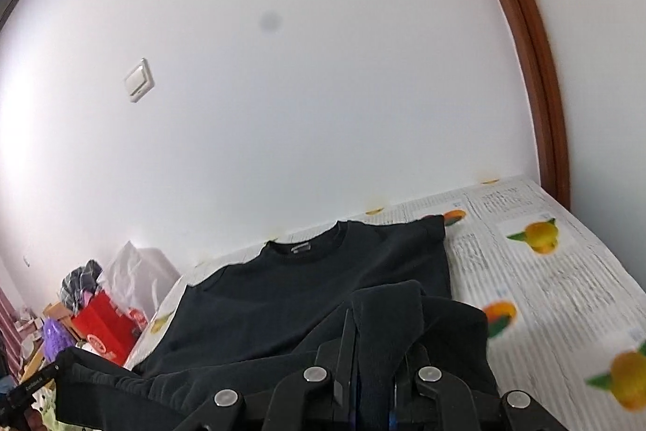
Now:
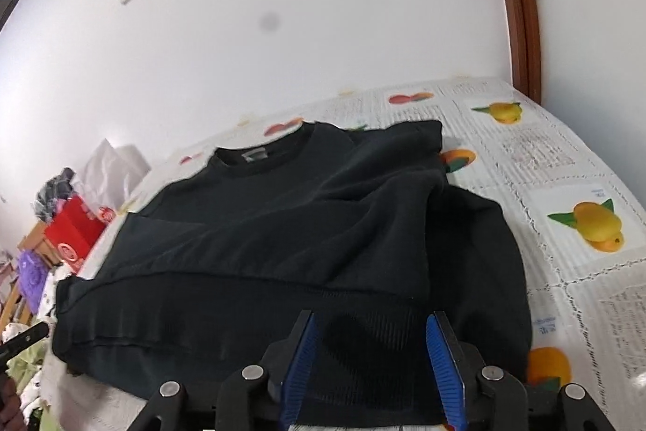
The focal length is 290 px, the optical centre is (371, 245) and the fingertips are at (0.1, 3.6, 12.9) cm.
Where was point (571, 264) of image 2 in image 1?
[599, 427]
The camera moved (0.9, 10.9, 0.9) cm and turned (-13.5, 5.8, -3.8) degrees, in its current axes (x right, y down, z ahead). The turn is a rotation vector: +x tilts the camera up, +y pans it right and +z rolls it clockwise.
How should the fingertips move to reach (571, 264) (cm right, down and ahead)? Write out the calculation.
Same point in image 1: (599, 427)
Lens distortion: too large to triangulate
Estimated depth ≈ 18.1 cm
Right of the camera ≈ 15.1 cm
Down from the camera ≈ 1.5 cm
Offset = (right, down, depth) - fingertips = (15.1, 1.5, 18.1) - (0.1, 3.6, 12.9) = (15.0, -2.1, 5.2) cm
Is that point where the fingertips would close? no
